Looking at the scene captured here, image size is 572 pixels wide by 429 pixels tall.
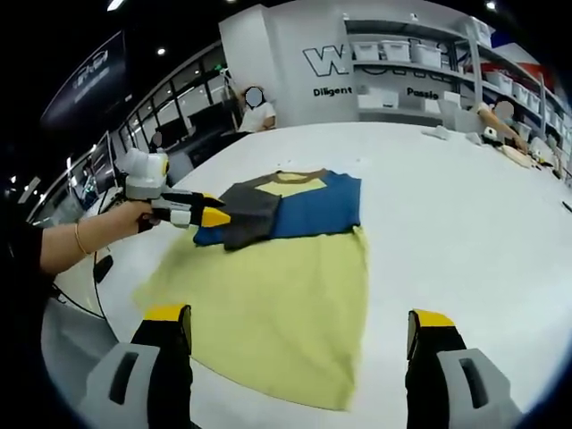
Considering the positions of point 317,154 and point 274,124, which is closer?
point 317,154

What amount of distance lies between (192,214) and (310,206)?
0.202m

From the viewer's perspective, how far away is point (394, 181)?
0.364 meters

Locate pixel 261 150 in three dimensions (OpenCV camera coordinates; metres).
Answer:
(-0.143, -0.299, 0.722)

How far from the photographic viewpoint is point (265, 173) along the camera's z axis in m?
0.514

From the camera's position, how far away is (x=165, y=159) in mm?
229

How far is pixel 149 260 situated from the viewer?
320 mm

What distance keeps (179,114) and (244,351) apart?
476.7 centimetres

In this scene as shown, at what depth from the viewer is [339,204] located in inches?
12.77

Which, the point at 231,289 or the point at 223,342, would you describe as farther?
the point at 231,289

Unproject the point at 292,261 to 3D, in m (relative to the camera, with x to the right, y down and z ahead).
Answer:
(-0.005, 0.052, 0.255)

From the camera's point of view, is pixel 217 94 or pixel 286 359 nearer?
pixel 286 359

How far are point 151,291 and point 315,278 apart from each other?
289 millimetres

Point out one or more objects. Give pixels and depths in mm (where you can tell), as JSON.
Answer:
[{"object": "white table", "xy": [465, 214]}, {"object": "garment", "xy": [305, 205], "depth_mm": 347}, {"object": "shirt", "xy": [276, 295], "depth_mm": 218}]

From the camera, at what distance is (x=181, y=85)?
8.802 feet

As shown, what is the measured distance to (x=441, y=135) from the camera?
0.563 metres

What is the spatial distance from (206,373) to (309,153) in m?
0.607

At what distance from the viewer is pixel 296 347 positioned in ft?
0.540
